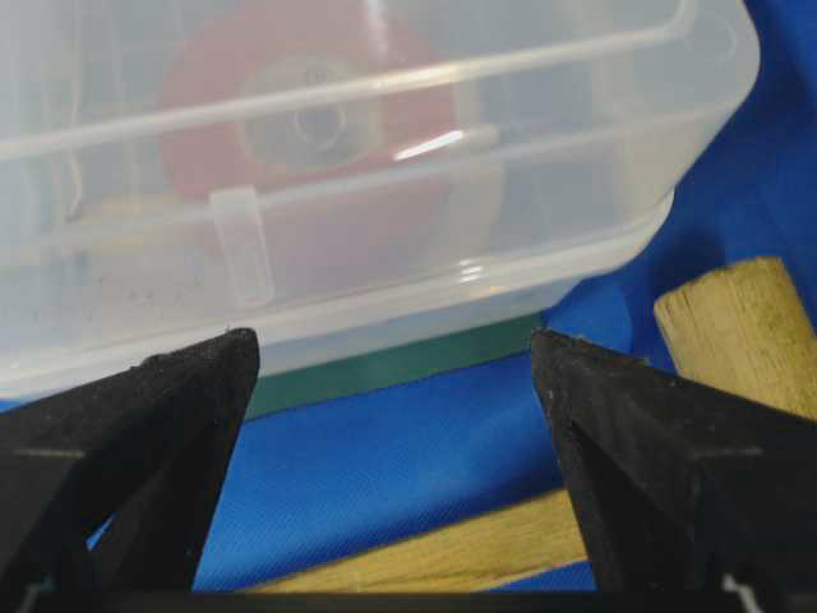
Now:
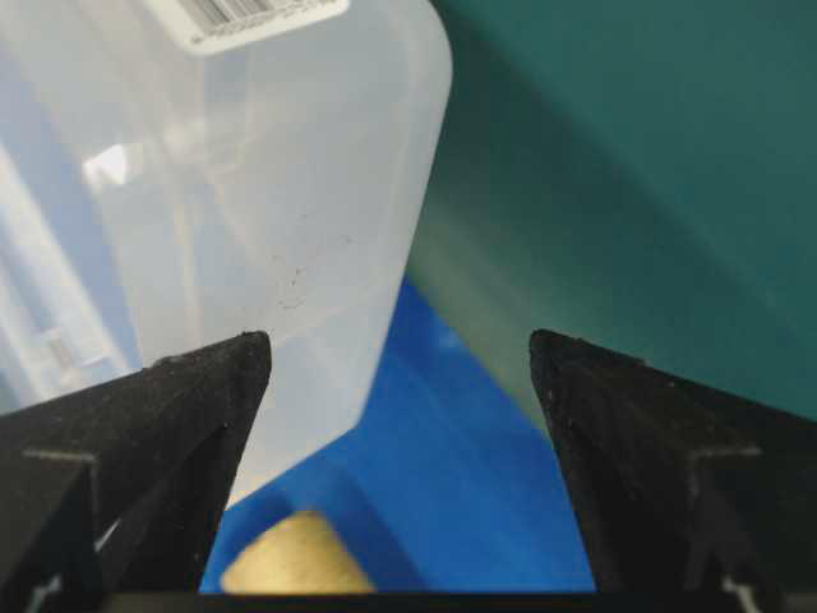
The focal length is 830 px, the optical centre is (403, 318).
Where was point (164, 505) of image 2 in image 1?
on the gripper
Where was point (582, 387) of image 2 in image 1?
on the gripper
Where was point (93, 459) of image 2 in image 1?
on the gripper
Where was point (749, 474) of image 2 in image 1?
on the gripper
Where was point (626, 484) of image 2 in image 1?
on the gripper
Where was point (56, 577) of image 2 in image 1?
on the gripper
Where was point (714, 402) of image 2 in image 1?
on the gripper
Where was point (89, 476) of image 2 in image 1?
on the gripper
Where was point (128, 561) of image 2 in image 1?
on the gripper
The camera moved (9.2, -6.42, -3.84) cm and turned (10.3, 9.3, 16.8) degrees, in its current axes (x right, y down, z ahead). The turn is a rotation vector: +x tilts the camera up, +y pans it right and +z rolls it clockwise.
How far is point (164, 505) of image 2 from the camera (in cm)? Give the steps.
In image 1: it moves with the camera, so can't triangulate
Estimated depth ≈ 12.4 cm
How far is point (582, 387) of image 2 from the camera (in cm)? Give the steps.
In image 1: it moves with the camera, so can't triangulate
Estimated depth ≈ 12.4 cm
